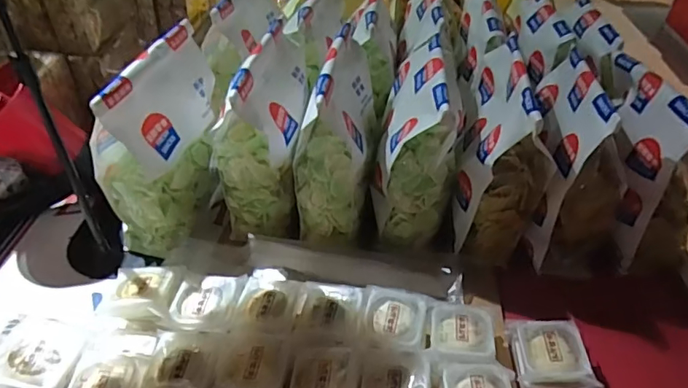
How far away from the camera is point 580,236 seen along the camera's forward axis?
0.782m

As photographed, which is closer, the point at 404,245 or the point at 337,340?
the point at 337,340

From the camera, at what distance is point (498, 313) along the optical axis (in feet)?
2.457

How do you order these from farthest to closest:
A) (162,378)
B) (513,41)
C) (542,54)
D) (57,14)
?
(57,14)
(542,54)
(513,41)
(162,378)

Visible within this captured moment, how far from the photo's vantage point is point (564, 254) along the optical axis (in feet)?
2.661

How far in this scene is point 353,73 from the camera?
0.792 metres

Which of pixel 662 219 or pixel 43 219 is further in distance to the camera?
pixel 43 219

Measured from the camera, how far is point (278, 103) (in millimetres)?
754

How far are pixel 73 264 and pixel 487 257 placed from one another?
0.669m

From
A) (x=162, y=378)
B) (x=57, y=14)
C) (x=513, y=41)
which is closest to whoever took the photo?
(x=162, y=378)

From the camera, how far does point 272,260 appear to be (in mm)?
804

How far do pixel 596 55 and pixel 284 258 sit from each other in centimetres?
63.6

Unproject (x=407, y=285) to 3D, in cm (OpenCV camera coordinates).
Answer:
(9.8, 14.2, 77.9)

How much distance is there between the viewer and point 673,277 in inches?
32.15

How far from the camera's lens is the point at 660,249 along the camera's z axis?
2.585 ft

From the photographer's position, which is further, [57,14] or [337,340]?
[57,14]

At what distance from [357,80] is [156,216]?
1.244ft

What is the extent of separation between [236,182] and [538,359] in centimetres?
48.2

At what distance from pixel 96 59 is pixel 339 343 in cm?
78.5

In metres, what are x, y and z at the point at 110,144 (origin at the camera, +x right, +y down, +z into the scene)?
(-0.328, -0.070, 0.706)

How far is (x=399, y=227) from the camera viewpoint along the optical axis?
801 millimetres

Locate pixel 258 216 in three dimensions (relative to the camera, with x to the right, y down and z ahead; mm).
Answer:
(-137, 37, 803)

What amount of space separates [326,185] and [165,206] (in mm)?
247
